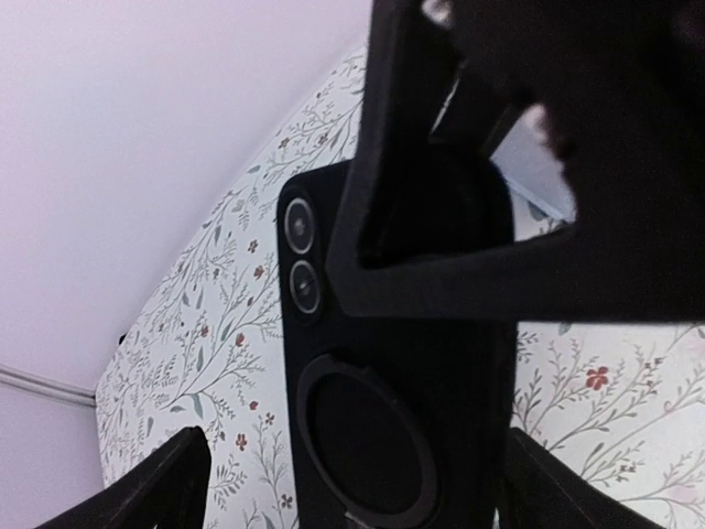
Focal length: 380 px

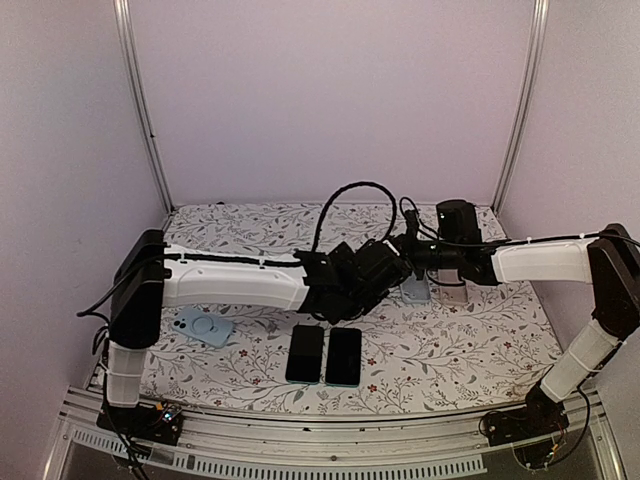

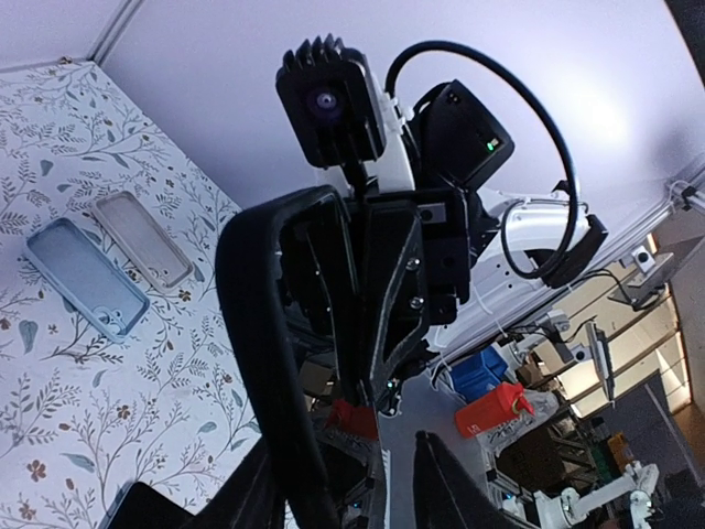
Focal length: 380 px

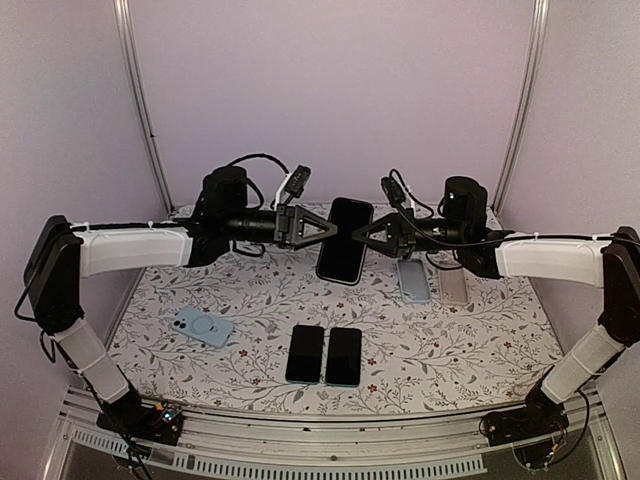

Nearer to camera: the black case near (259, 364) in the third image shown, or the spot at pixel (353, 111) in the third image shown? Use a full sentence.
Comparing the black case near (259, 364) in the third image shown and the spot at pixel (353, 111) in the third image shown, the smaller distance from the camera belongs to the black case near (259, 364) in the third image shown.
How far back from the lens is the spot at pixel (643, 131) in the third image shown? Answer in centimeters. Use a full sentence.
In camera coordinates, the spot at pixel (643, 131) in the third image shown has a depth of 57.2 cm.
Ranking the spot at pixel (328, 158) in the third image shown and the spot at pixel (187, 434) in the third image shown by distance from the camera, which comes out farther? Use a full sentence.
Checking the spot at pixel (328, 158) in the third image shown against the spot at pixel (187, 434) in the third image shown, the farther from the camera turns out to be the spot at pixel (187, 434) in the third image shown.
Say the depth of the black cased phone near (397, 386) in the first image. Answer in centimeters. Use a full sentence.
Seen from the camera, the black cased phone near (397, 386) in the first image lies at a depth of 8.2 cm.
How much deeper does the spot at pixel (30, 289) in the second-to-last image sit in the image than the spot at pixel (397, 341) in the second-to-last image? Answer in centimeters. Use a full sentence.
Along the optical axis, the spot at pixel (30, 289) in the second-to-last image is offset behind the spot at pixel (397, 341) in the second-to-last image by 11.6 cm.
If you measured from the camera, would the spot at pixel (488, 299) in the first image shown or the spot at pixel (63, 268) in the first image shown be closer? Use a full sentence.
Weighing the spot at pixel (488, 299) in the first image shown against the spot at pixel (63, 268) in the first image shown for camera distance, the nearer is the spot at pixel (488, 299) in the first image shown.
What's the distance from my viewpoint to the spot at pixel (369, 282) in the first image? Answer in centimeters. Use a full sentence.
The range from the camera to the spot at pixel (369, 282) in the first image is 7.5 cm.
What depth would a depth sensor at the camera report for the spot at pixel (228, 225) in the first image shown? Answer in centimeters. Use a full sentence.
The camera sees the spot at pixel (228, 225) in the first image shown at a depth of 47.5 cm.
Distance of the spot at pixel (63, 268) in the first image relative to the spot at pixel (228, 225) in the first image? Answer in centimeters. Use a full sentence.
A straight line from the spot at pixel (228, 225) in the first image to the spot at pixel (63, 268) in the first image would be 29.6 cm long.
